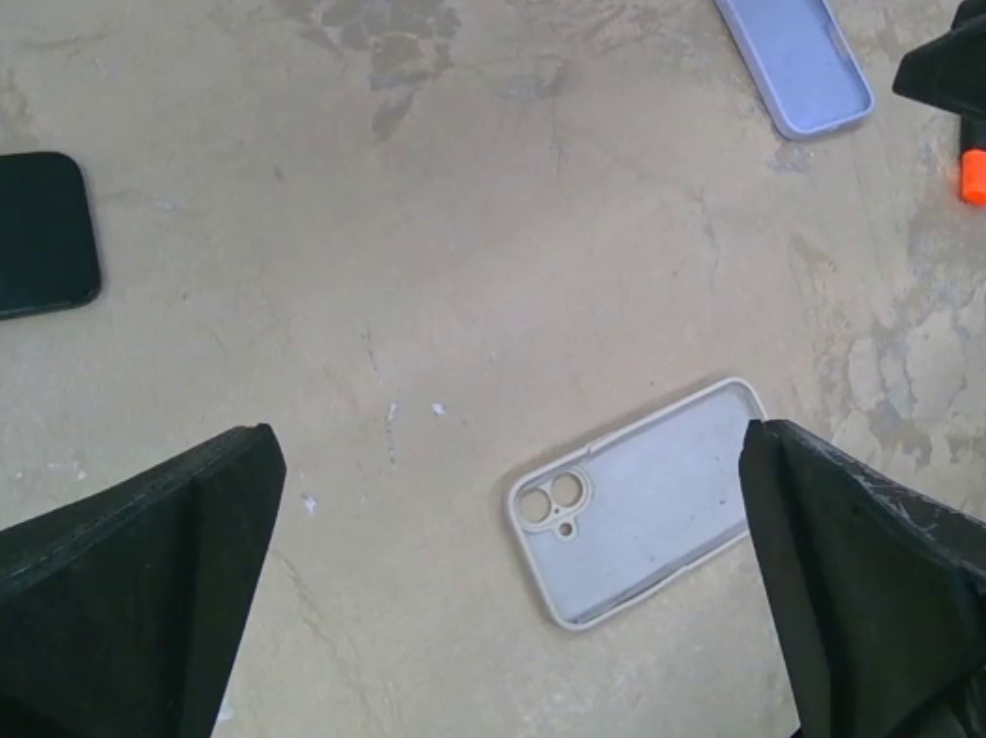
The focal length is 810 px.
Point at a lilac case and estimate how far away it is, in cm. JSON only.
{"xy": [790, 38], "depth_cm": 52.2}
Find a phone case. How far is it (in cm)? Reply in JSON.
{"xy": [623, 512], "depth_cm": 39.5}
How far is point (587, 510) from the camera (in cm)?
38.9
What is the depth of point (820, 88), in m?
0.519
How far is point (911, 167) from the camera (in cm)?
53.2
